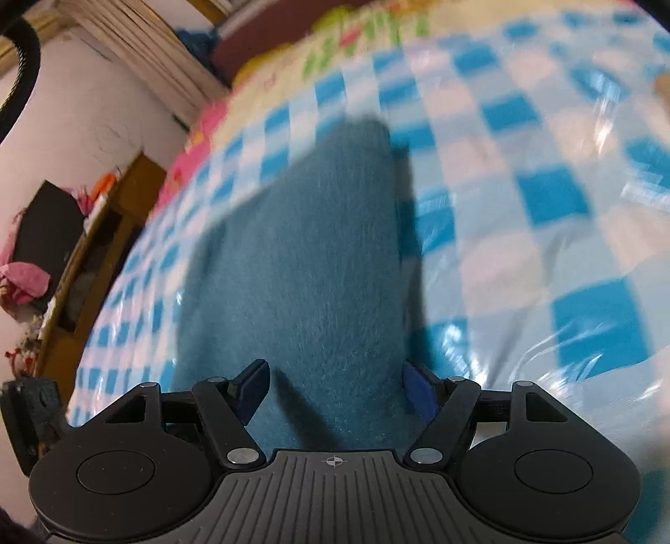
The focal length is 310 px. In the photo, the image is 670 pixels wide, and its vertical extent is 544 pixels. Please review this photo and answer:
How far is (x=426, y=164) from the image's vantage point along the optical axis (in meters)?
0.245

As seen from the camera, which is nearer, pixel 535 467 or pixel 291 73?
pixel 535 467

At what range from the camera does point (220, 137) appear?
0.738 m

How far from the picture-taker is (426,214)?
22.3 cm

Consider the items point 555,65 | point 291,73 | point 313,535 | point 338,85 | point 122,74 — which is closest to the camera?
point 313,535

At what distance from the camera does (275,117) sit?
0.493 metres

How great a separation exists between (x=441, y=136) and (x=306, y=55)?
75.9 cm

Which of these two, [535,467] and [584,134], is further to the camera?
[584,134]

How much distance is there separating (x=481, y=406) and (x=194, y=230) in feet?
1.669

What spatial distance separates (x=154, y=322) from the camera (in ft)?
1.488

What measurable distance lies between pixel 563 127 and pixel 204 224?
0.492 metres

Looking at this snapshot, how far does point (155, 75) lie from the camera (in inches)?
62.71

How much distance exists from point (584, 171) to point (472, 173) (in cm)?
8.9

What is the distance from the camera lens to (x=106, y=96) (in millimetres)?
1453

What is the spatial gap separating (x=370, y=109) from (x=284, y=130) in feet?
0.604

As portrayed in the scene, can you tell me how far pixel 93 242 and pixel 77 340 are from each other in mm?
468

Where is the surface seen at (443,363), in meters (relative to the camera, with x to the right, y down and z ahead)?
(0.061, 0.042, 0.168)

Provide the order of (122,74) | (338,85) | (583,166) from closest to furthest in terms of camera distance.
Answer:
(583,166) → (338,85) → (122,74)

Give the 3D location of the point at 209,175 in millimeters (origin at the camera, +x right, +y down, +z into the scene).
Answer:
(-257, -233, 571)

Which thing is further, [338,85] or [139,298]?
[139,298]

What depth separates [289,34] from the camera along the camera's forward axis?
1489 mm

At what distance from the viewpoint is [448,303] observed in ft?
0.602

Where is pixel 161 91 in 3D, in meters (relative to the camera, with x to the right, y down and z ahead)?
(-1.292, -1.464, 1.704)
